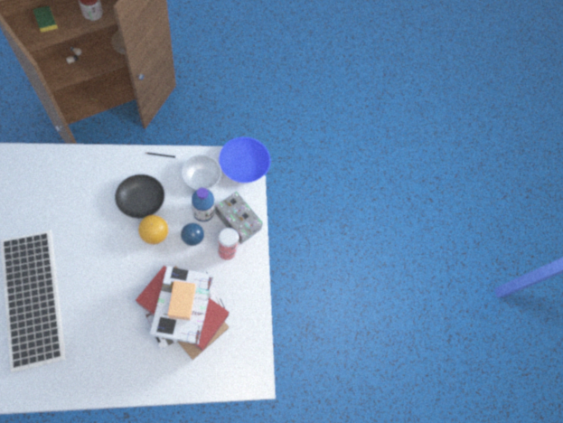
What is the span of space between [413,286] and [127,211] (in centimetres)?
153.2

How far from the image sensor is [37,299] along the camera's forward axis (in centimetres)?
132.1

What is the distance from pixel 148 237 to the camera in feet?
4.505

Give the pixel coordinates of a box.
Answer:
(182, 300)

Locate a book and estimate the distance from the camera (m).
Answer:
(198, 311), 1.251 m

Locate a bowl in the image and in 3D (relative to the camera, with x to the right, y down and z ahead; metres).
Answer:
[139, 196], at (-0.416, -0.044, 1.477)

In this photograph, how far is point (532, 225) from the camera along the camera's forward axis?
2674mm

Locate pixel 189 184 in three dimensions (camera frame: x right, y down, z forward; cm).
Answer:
(-27.3, -7.9, 149.3)

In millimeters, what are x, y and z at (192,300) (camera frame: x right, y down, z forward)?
(-216, 217, 1229)

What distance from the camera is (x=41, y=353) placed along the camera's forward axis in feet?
4.185

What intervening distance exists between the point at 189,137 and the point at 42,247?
1341 millimetres

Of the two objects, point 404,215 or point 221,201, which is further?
point 404,215

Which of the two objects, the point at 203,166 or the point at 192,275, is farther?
the point at 203,166

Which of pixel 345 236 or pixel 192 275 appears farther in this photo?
pixel 345 236

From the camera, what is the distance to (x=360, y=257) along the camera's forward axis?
97.77 inches

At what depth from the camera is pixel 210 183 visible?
152.1 centimetres

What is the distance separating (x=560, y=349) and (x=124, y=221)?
2.155 metres

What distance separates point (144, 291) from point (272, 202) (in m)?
1.312

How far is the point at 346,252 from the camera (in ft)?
8.147

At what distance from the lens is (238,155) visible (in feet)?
5.145
